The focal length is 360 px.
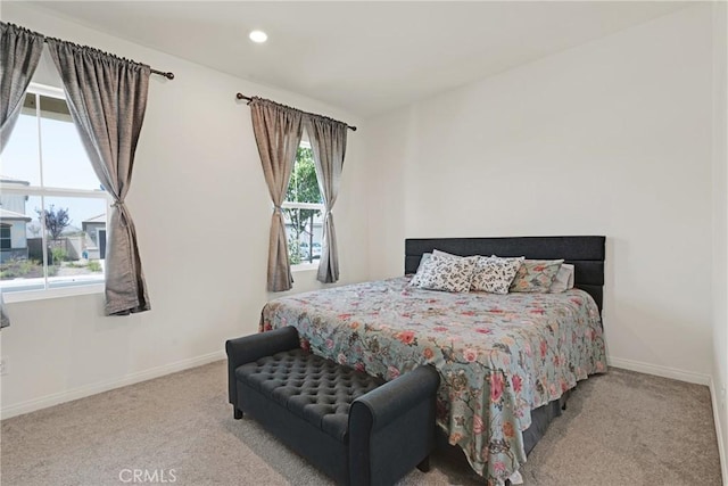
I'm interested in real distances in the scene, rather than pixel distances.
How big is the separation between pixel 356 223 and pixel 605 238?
2903mm

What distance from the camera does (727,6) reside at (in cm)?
182

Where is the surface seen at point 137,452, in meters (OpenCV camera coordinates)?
(-1.27, 1.17, 1.99)

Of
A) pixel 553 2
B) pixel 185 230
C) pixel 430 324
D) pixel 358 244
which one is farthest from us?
pixel 358 244

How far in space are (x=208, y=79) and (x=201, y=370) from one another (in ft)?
9.01

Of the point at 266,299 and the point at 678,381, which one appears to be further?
the point at 266,299

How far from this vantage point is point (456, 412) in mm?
1676

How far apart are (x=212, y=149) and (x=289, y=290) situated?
171 cm

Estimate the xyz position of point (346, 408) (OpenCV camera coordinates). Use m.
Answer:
(-0.08, 0.79, 1.71)

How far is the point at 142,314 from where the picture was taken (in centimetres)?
302

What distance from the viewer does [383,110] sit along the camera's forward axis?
4793 mm

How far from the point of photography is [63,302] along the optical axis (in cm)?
262

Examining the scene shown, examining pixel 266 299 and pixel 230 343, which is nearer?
pixel 230 343

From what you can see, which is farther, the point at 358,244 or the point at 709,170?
the point at 358,244

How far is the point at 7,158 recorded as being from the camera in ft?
8.18

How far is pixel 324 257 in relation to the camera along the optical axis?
4453 mm

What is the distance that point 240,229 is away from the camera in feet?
12.1

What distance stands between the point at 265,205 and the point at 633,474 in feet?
11.7

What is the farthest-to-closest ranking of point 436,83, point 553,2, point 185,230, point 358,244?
point 358,244, point 436,83, point 185,230, point 553,2

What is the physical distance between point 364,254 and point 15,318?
142 inches

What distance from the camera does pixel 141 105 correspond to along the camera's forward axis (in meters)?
2.93

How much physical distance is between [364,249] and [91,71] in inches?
137

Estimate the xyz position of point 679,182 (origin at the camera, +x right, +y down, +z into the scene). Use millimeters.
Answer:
(2463, -470, 2779)
